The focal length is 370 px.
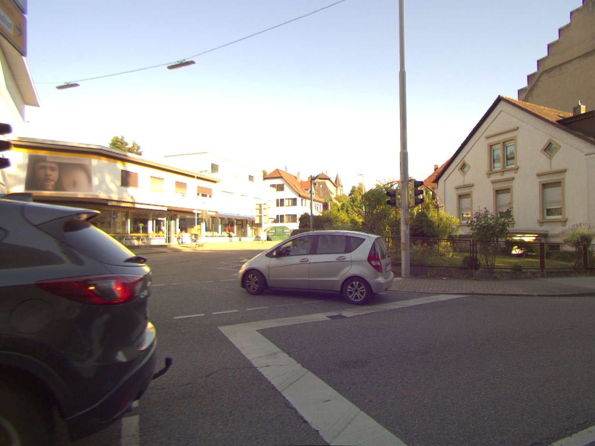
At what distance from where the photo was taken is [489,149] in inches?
931

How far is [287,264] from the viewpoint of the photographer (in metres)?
8.46

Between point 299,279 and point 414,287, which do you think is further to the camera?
point 414,287

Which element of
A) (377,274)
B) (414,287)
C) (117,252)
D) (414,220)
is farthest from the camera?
(414,220)

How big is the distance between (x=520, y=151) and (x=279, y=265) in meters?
19.7

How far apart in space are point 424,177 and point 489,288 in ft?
199

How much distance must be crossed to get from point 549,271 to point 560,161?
10069 mm

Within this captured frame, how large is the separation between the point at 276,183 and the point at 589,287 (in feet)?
205

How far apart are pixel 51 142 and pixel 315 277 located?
25886mm

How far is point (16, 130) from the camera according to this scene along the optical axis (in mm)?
30259

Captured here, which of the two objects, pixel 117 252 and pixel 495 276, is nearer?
pixel 117 252

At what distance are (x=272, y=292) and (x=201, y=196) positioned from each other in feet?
116

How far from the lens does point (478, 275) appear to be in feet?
37.8

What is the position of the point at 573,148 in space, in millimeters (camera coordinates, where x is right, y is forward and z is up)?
(14407, 18194, 3706)

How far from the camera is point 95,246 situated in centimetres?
241

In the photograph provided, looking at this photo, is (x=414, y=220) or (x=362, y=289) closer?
(x=362, y=289)

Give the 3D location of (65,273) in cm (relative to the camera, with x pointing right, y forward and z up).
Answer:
(-129, 213, -27)

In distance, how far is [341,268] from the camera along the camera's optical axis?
26.2 feet

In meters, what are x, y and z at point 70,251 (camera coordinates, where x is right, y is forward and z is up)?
(-1.34, 2.26, -0.16)

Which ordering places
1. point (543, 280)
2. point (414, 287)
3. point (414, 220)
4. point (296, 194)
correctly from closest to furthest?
point (414, 287) → point (543, 280) → point (414, 220) → point (296, 194)

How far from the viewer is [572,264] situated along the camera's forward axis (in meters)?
13.1

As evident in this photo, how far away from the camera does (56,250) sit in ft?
7.07

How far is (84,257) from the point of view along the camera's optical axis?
2.28 meters
